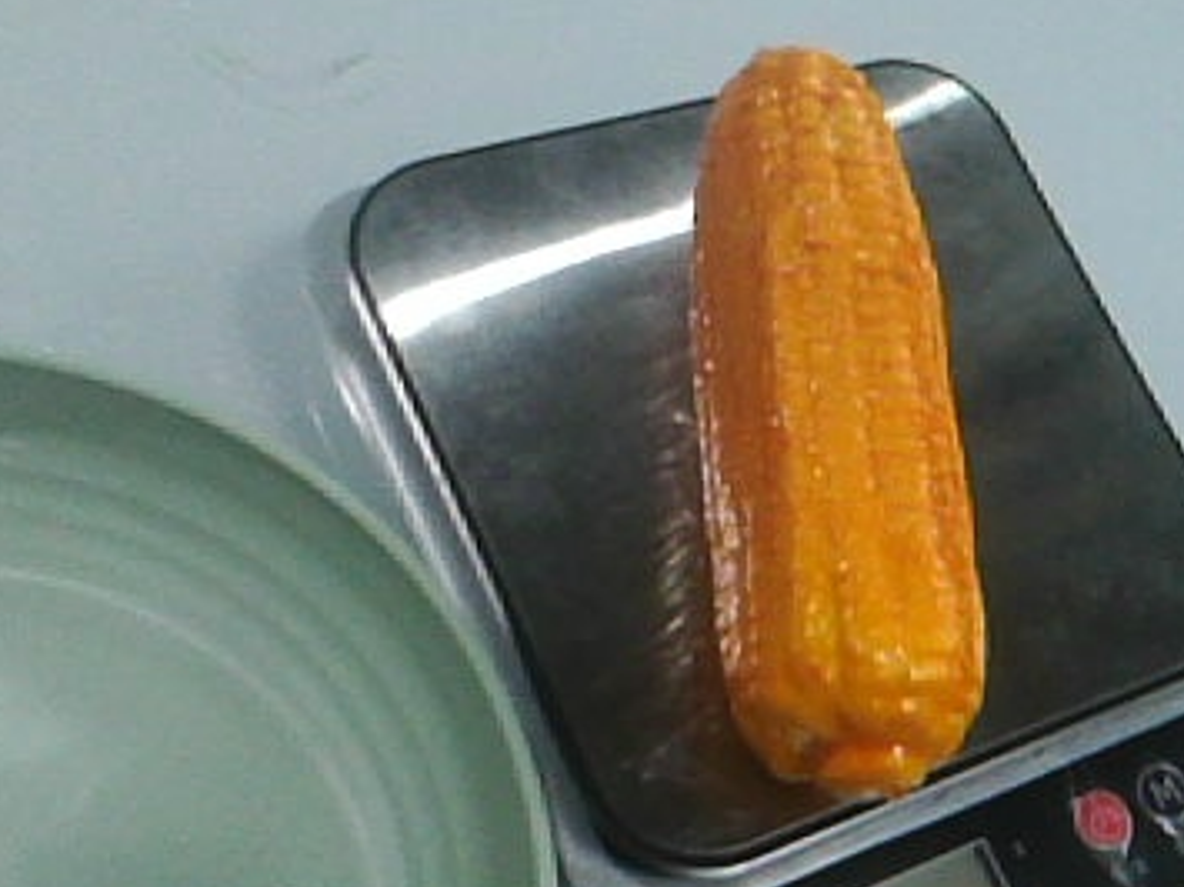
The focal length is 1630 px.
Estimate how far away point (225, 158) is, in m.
0.332
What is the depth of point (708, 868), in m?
0.268
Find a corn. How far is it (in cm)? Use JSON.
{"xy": [848, 618], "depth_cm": 24.4}
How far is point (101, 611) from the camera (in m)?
0.284
